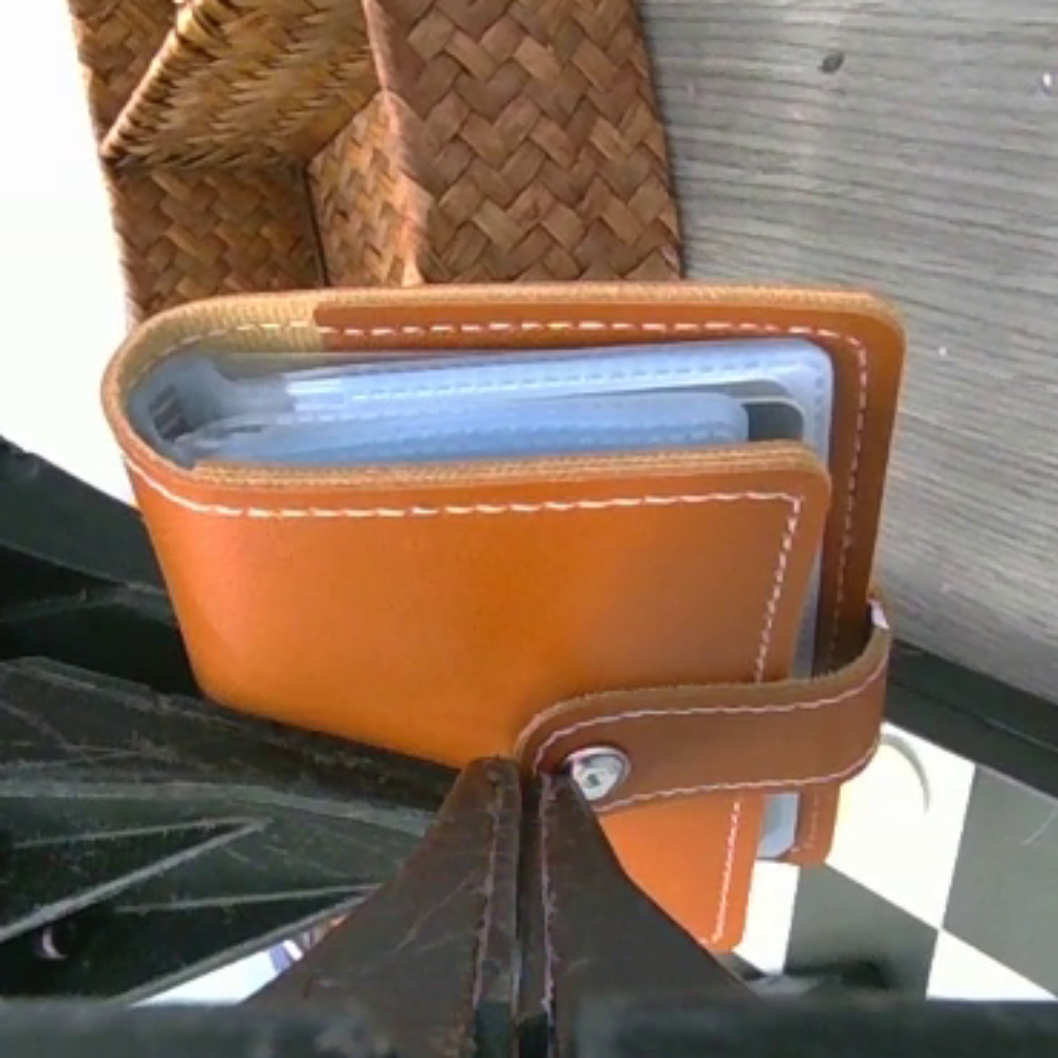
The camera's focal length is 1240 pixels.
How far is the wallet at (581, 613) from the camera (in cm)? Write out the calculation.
Actual span ≈ 7.9 cm
Opposite edges: (169, 601), (883, 623)
Span in pixels = √((883 − 169)² + (623 − 601)²) = 714 px
Depth = focal length × actual span / span in pixels = 1240 × 7.9 / 714 = 13.7 cm
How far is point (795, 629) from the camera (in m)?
0.132
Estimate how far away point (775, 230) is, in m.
0.284
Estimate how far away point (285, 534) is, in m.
0.125
